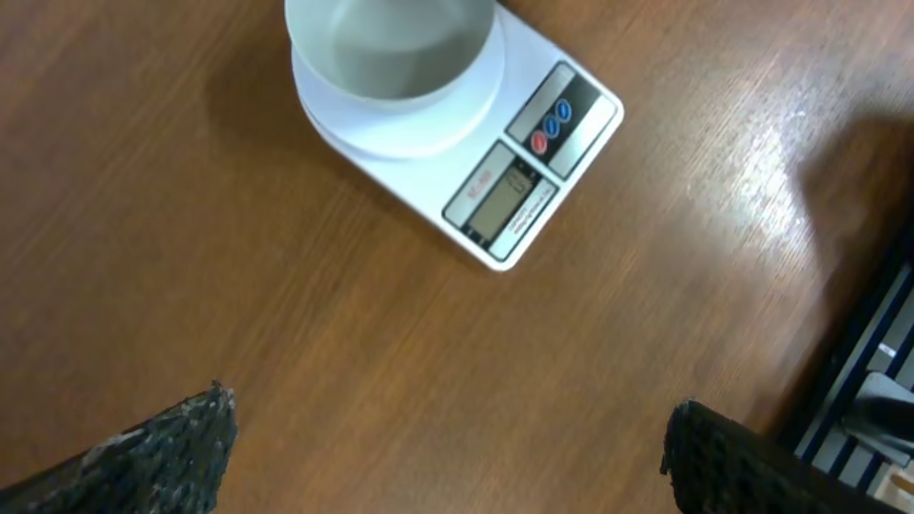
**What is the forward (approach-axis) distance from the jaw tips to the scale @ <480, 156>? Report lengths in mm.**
247 mm forward.

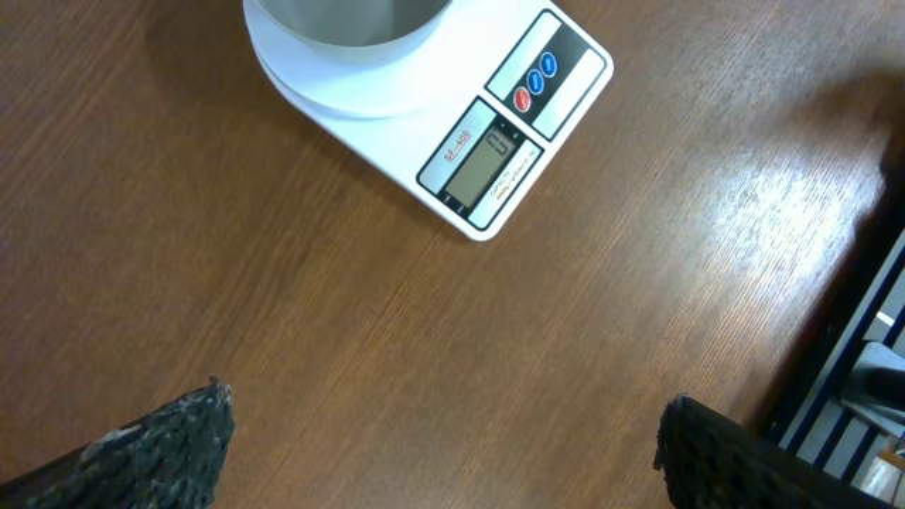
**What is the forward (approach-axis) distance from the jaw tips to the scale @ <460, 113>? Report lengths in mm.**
226 mm forward.

